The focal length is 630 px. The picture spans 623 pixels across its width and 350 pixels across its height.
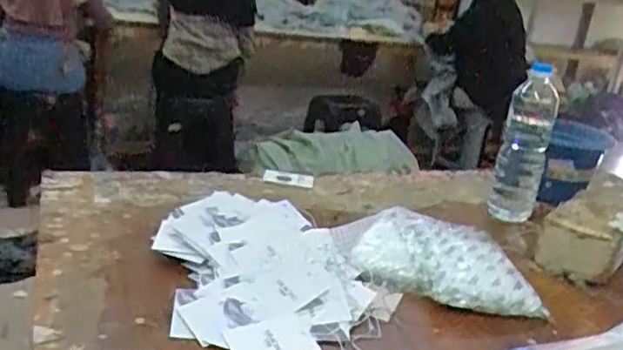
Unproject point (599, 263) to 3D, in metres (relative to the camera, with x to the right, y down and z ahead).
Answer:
(0.398, 0.122, 0.867)

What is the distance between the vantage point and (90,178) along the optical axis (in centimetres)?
100.3

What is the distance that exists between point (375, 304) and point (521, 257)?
0.33 metres

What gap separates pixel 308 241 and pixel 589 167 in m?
0.65

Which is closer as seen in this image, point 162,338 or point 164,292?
point 162,338

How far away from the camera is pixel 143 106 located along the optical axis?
108.11 inches

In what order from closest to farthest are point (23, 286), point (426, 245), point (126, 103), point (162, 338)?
1. point (162, 338)
2. point (426, 245)
3. point (23, 286)
4. point (126, 103)

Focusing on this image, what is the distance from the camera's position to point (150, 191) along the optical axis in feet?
3.43

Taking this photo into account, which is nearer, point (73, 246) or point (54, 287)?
point (54, 287)

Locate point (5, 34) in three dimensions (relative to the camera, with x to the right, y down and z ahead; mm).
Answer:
(-1222, -562, 2515)

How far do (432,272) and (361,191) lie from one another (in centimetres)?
35.6

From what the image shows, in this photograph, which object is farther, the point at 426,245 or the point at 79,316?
the point at 426,245

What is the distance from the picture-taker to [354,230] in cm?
95.7

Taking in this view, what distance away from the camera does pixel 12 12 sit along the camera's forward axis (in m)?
2.47

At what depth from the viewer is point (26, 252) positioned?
6.791 ft

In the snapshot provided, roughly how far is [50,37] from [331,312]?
1748 millimetres

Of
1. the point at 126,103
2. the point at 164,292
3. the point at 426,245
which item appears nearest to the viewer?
the point at 164,292

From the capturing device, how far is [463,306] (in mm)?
771

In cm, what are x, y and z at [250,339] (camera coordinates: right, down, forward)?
(-6.5, 17.4, 66.5)

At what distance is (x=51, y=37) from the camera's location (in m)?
2.10

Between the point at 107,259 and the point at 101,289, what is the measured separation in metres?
0.07

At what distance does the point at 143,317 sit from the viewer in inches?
27.13

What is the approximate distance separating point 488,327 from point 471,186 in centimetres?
51.3
